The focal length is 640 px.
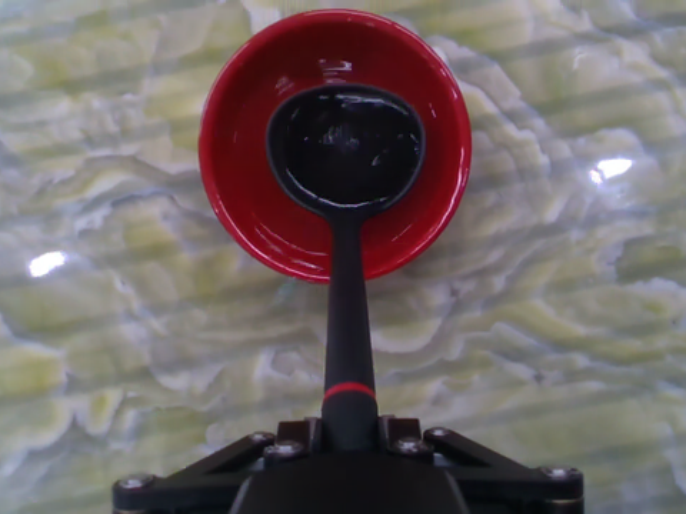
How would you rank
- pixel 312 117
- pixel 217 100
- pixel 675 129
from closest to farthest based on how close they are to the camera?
pixel 312 117 < pixel 217 100 < pixel 675 129

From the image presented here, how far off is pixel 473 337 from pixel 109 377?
25.2cm

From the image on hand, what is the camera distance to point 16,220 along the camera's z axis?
44.9 cm

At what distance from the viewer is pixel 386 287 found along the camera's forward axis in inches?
17.39

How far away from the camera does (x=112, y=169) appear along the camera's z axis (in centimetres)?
44.5

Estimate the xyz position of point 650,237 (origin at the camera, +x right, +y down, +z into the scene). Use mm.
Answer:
(208, -13, 432)

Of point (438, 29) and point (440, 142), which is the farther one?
point (438, 29)

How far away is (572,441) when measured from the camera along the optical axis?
1.450ft

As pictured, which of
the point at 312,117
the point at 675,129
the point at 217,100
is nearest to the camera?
the point at 312,117

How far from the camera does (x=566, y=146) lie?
0.43 meters

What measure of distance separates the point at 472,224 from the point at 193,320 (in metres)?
0.20

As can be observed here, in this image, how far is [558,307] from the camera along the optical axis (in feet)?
1.44

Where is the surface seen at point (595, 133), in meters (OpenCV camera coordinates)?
(0.170, -0.083, 0.430)

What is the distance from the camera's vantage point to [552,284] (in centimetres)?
43.7

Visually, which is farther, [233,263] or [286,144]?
[233,263]

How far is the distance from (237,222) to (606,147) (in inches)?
9.82

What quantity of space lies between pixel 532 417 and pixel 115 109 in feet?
1.16

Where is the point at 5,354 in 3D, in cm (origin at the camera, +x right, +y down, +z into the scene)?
(-23.2, 6.7, 45.4)

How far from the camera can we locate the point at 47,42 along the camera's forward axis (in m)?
0.44

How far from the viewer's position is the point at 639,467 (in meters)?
0.44

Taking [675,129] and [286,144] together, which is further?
[675,129]

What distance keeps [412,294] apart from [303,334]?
80 mm

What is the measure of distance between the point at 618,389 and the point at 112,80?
40.2cm
